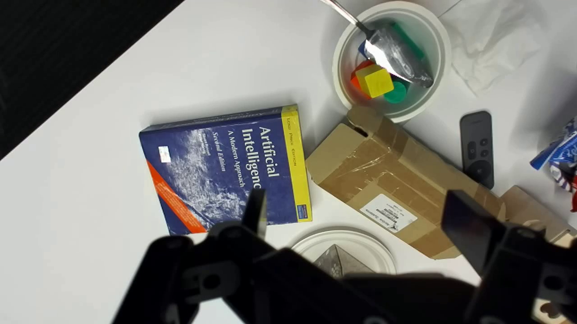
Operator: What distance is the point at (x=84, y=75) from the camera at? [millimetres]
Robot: 1301
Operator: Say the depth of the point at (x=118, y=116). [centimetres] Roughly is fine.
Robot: 54
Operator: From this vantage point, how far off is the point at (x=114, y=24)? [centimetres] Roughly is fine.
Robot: 124
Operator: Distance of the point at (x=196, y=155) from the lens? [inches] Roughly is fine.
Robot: 20
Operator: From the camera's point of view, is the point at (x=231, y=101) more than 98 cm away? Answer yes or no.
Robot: no
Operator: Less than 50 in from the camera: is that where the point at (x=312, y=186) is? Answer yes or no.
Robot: yes
